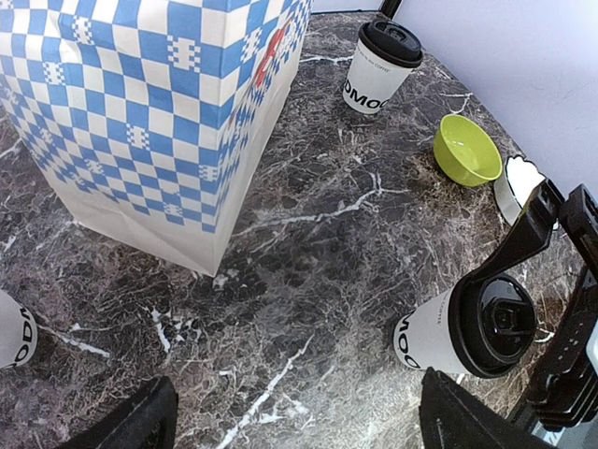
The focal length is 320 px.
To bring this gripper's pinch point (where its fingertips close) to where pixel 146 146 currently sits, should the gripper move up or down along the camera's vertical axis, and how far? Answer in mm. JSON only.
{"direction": "up", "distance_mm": 89}

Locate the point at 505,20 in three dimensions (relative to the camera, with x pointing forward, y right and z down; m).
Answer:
(0.465, 0.446, -0.426)

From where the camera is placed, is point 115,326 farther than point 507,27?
No

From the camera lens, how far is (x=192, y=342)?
25.6 cm

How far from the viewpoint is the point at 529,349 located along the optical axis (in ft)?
1.071

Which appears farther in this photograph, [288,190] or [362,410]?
[288,190]

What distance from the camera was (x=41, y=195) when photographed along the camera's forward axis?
0.273m

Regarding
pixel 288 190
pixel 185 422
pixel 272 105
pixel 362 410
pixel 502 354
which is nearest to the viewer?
pixel 502 354

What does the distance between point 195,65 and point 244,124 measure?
0.095 m

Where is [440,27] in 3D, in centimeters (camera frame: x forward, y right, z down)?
(59.7, 35.1, -46.4)

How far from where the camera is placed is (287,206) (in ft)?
1.101

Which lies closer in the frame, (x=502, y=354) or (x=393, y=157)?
(x=502, y=354)

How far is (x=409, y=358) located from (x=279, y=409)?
127 mm

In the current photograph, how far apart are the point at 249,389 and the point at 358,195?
0.237 metres

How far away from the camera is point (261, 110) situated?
0.829ft

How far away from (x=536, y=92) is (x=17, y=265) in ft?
2.896

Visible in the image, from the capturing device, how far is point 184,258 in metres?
0.259

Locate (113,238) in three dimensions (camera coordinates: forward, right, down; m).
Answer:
(0.276, -0.170, 0.012)

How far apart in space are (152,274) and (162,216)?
112 millimetres

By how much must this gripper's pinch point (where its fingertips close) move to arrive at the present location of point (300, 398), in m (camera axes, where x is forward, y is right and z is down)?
(0.163, 0.006, 0.098)

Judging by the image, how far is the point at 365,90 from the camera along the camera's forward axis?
390mm

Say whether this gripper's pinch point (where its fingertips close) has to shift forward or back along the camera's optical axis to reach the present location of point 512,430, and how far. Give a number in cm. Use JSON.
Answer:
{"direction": "back", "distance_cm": 4.2}

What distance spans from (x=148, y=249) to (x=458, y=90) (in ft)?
2.015

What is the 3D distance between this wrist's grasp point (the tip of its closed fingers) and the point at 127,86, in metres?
0.126

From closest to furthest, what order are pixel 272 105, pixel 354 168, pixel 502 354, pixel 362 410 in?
pixel 502 354, pixel 362 410, pixel 272 105, pixel 354 168

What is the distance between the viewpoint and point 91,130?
126mm

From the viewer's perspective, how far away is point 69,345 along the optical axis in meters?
0.225
